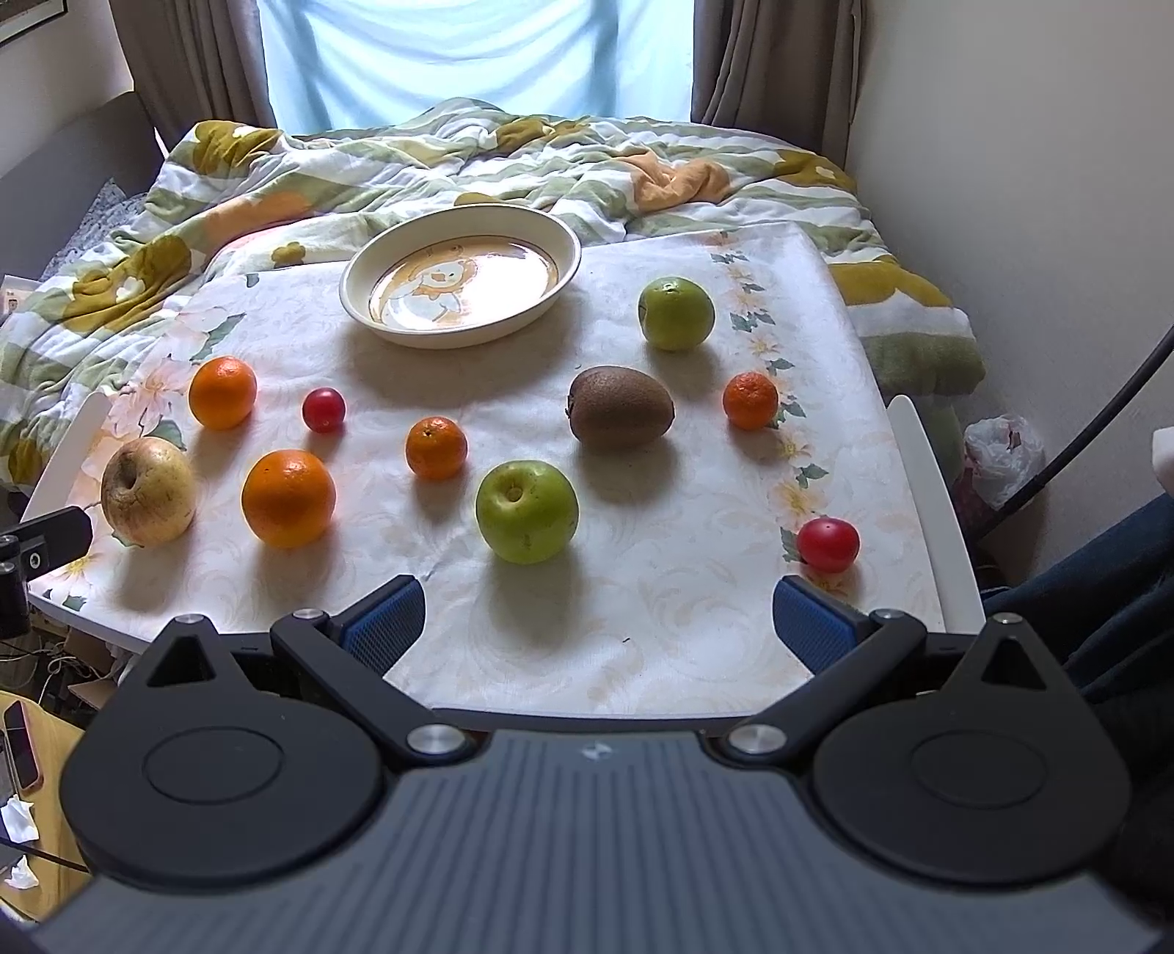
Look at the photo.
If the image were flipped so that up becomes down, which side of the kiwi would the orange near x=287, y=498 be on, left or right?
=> left
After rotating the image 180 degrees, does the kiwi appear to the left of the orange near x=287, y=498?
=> yes
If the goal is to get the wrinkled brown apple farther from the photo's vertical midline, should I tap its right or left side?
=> right
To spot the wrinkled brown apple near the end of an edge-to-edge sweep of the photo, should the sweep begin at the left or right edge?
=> right
